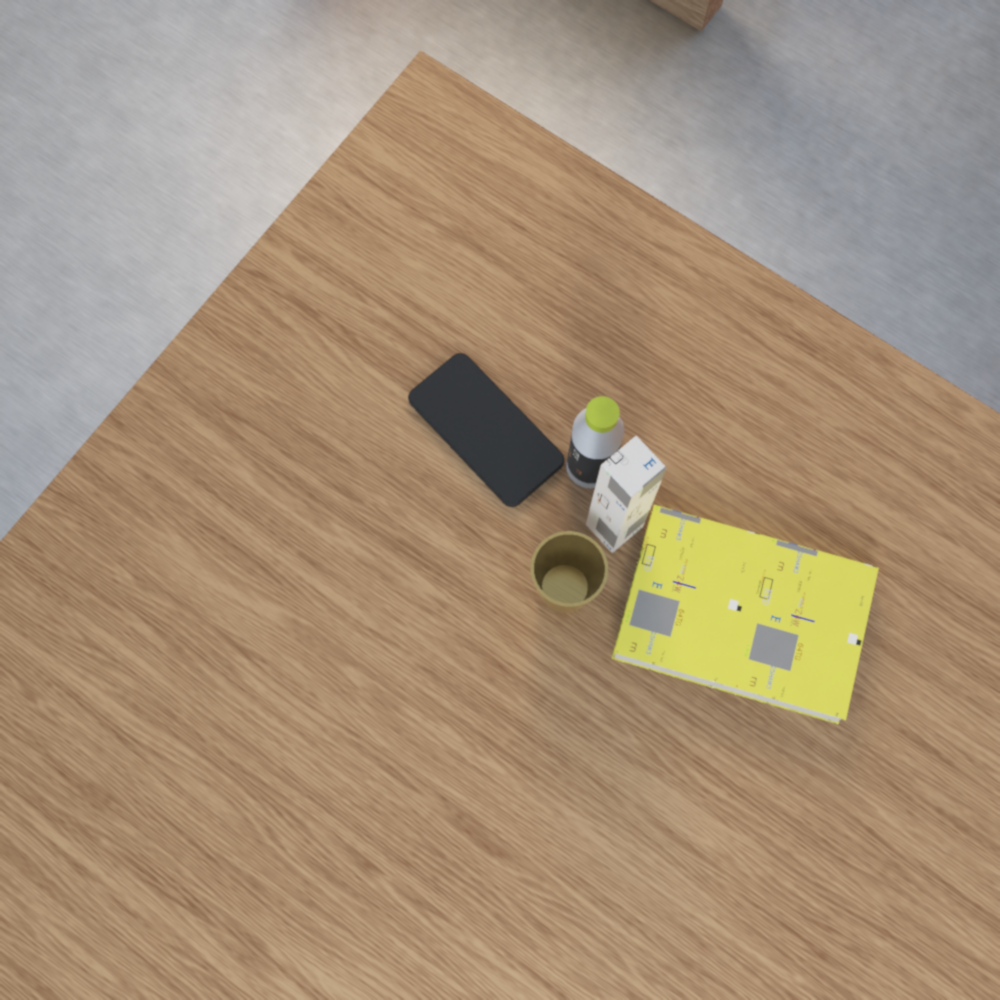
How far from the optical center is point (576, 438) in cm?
125.8

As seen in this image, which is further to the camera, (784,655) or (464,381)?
(464,381)

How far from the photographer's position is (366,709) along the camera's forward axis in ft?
4.225

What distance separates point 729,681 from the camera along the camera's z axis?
127.1 cm

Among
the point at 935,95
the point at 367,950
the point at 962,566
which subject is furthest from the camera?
the point at 935,95

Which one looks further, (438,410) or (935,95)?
(935,95)

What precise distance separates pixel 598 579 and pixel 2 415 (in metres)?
1.376

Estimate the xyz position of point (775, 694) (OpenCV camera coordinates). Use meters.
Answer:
(0.255, 0.180, 1.268)

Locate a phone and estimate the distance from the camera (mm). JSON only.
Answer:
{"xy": [486, 429], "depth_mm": 1363}

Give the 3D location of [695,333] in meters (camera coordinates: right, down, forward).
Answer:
(0.200, -0.171, 1.405)

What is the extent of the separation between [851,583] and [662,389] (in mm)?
269

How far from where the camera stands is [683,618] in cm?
128.9

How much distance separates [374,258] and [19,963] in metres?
0.755

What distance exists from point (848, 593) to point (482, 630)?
1.144ft

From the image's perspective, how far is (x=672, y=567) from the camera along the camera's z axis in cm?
130.3

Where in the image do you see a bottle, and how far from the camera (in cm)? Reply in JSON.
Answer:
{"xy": [594, 440], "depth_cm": 124.2}

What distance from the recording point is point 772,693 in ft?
4.162

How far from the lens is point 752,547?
131.0 centimetres

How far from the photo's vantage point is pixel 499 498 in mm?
1346
